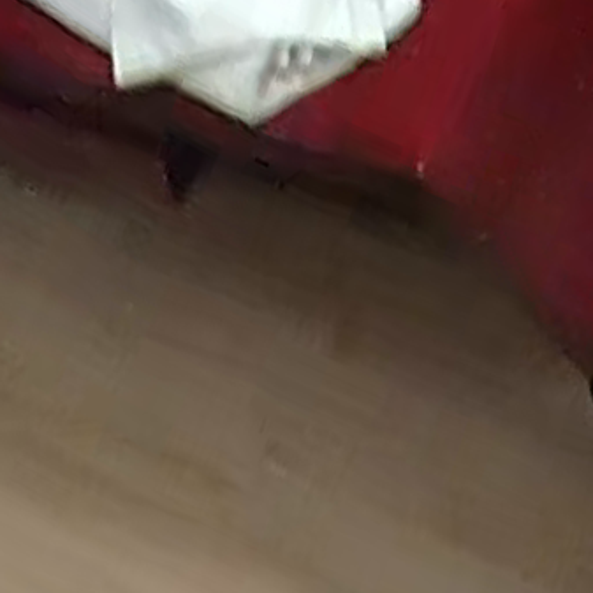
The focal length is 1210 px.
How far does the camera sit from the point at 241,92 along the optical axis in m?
0.961

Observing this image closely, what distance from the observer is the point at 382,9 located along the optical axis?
3.373ft

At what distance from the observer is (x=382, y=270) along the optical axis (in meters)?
1.579

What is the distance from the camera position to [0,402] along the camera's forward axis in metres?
1.697

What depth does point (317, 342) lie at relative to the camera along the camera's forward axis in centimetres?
165.2

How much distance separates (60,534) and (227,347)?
1.064 ft

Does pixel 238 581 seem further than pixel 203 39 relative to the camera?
Yes

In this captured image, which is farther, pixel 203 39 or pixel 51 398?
pixel 51 398

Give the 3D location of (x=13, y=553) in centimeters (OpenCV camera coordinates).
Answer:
(-36.7, 33.1, 161.1)

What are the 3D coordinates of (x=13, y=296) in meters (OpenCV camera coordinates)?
(-0.410, -0.001, 1.770)

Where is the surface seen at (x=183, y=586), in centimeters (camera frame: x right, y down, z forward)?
(-14.2, 36.7, 157.1)

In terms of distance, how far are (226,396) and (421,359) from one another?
273mm

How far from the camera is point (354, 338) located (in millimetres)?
1631

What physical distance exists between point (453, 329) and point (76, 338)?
1.752 feet

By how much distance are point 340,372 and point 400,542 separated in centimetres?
23.6

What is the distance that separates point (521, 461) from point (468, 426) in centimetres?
8.1

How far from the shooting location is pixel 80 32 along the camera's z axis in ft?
3.504

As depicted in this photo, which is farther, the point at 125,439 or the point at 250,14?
the point at 125,439

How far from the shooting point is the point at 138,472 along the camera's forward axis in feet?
5.379

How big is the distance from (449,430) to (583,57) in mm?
567

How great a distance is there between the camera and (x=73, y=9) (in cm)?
106.8
